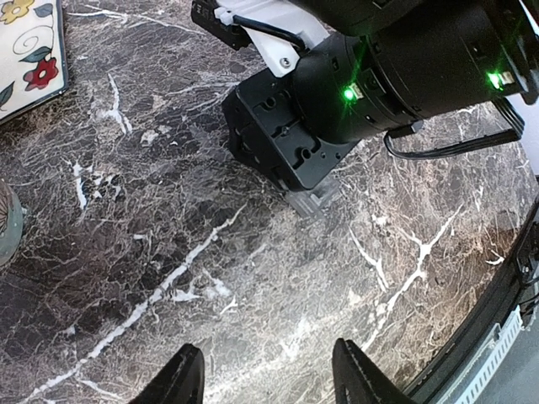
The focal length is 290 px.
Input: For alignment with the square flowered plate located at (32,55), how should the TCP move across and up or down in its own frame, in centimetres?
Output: Shift 23.2 centimetres to the left and 14.2 centimetres up.
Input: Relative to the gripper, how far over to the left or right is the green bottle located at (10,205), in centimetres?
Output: About 19.1 centimetres to the left, I think.
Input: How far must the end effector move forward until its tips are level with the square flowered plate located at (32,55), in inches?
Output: It's 6.9 inches.
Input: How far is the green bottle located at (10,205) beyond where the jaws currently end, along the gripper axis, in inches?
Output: 3.2 inches or so.
